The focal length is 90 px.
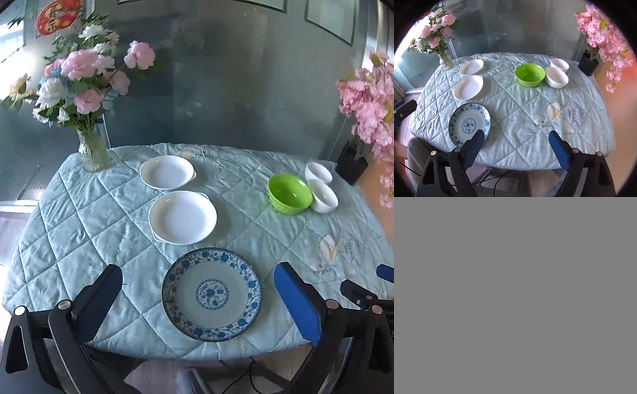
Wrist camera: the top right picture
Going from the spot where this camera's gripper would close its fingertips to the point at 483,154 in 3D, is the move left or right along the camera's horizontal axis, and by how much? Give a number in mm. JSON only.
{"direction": "left", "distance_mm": 102}

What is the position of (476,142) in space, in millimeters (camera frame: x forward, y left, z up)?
(87, 42, -39)

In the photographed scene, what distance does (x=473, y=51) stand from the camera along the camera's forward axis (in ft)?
2.04

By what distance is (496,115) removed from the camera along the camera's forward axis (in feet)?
1.04

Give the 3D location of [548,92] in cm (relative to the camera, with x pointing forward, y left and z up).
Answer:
(36.4, -13.1, 5.1)

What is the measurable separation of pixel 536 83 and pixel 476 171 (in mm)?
804

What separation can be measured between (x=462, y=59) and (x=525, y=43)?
0.45 meters

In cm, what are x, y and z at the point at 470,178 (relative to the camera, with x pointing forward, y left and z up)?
(54.2, 39.2, -63.7)

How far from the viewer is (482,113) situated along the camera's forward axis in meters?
0.31

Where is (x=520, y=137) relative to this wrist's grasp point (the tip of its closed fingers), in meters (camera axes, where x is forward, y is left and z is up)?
(0.148, -0.013, -0.064)

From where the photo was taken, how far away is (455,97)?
34.2 cm

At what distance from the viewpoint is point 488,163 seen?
0.23 m

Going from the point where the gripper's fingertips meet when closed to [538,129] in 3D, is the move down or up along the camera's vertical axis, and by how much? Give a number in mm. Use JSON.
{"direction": "down", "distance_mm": 44}

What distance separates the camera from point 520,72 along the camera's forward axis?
1.281 ft

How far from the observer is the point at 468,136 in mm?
271

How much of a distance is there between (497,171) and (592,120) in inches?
28.10

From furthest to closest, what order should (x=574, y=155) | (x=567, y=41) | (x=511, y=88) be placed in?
(x=567, y=41) > (x=511, y=88) > (x=574, y=155)

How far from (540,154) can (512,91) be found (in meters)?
0.26

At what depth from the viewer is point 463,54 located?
2.019 ft

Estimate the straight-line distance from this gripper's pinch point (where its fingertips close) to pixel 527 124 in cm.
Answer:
17.5

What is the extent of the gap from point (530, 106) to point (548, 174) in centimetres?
65.0

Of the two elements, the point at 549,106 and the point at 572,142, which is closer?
the point at 572,142

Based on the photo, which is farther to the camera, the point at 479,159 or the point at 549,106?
the point at 549,106

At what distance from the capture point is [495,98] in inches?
13.91

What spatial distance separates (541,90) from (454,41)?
73.8cm

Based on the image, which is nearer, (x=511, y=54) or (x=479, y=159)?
(x=479, y=159)

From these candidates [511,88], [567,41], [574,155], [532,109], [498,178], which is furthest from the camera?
[498,178]
